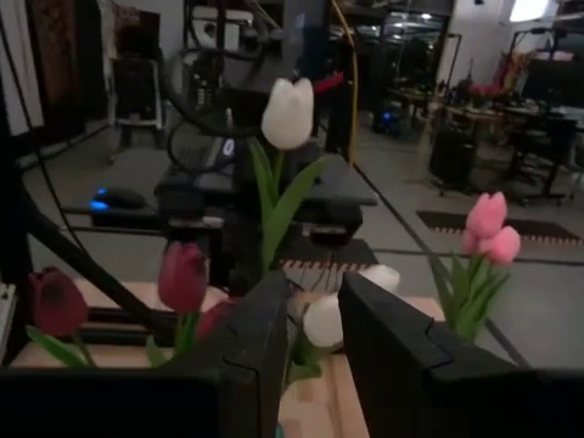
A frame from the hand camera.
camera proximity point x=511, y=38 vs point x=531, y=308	point x=531, y=308
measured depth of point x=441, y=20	16.2 feet
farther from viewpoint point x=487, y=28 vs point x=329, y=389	point x=487, y=28
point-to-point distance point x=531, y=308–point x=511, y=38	12.4 feet
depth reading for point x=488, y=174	15.5 feet
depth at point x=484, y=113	15.0 feet
